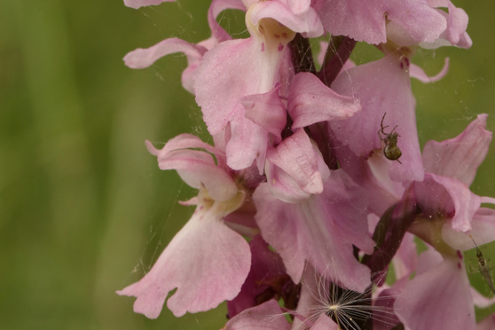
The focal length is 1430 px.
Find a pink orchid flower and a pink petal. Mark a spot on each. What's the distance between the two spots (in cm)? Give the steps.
Pink orchid flower: pixel (443, 261), depth ≈ 12.3 cm
Pink petal: pixel (380, 108), depth ≈ 11.6 cm
Gap across the image ≈ 1.4 cm
Depth gap = 12.3 − 11.6 = 0.7 cm
Total distance = √(gap across the image² + depth gap²) = √(1.4² + 0.7²) = 1.6 cm
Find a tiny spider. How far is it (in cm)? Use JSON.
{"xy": [483, 268], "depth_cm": 12.1}
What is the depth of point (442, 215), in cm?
12.1
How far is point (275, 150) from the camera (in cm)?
10.9
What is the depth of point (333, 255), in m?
0.113
